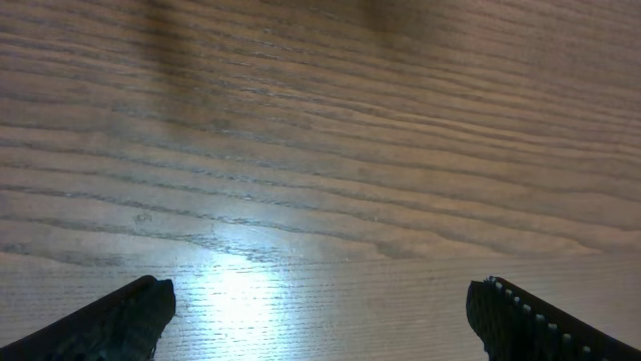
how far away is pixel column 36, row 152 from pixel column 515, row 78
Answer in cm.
26 cm
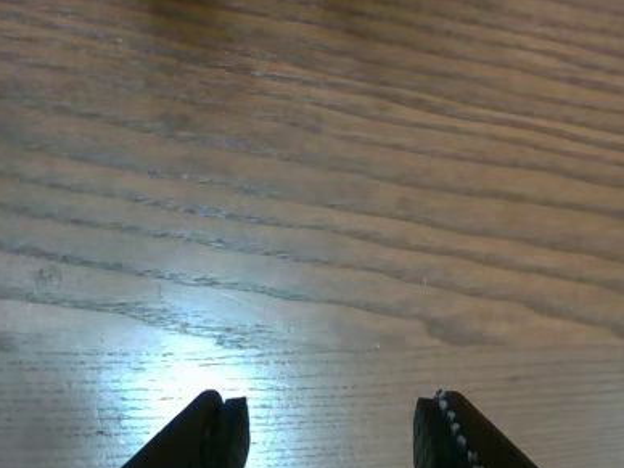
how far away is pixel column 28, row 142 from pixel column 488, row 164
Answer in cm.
15 cm
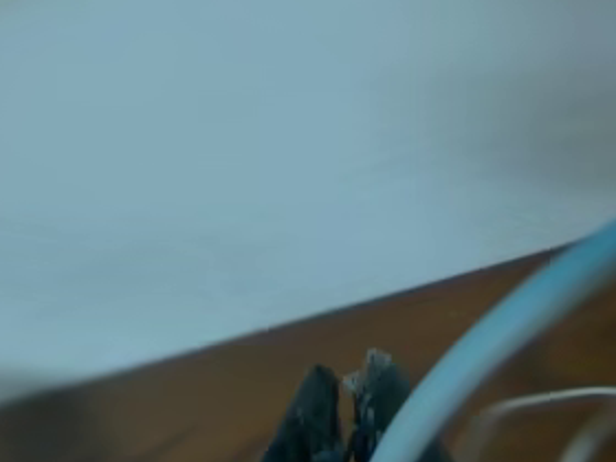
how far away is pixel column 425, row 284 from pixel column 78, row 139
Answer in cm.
29 cm
